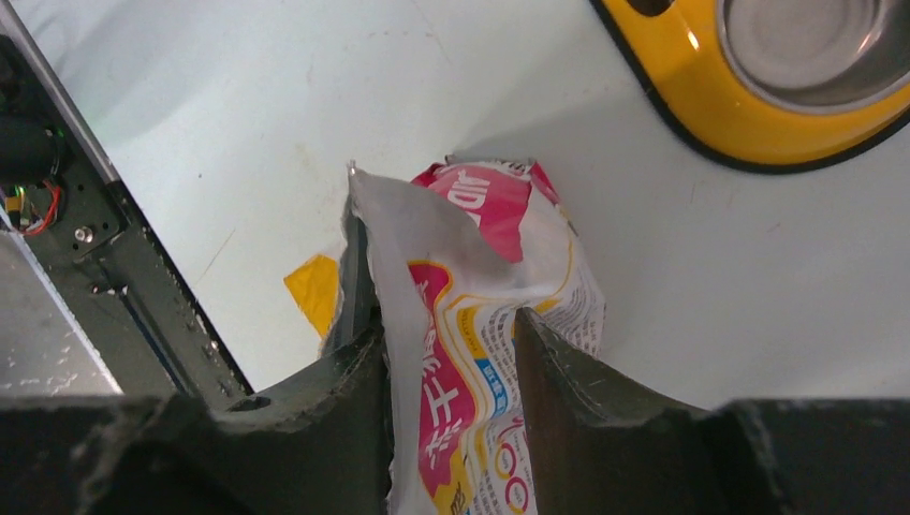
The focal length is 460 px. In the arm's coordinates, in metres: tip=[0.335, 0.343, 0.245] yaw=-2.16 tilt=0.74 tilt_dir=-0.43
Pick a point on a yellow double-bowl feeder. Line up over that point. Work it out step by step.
Yellow double-bowl feeder: pixel (775, 75)
Spot straight below the gripper: (500, 235)
Gap right in the picture ≈ 0.195 m
Gap up in the picture ≈ 0.117 m
Picture right, in the arm's axes = (cos(yaw), sin(yaw)) = (cos(-2.16), sin(-2.16)) = (-0.556, -0.831)
Picture up, in the arm's axes = (-sin(yaw), cos(yaw)) = (0.831, -0.556)
Move = gap right × picture right + gap up × picture up = 0.195 × (-0.556, -0.831) + 0.117 × (0.831, -0.556) = (-0.011, -0.227) m
Goal = tip + move = (0.335, 0.343) + (-0.011, -0.227) = (0.324, 0.116) m
Length of the move = √((-0.011)² + (-0.227)²) = 0.227 m
Lined up before the move (within 0.02 m)? 0.227 ≥ 0.02, so no
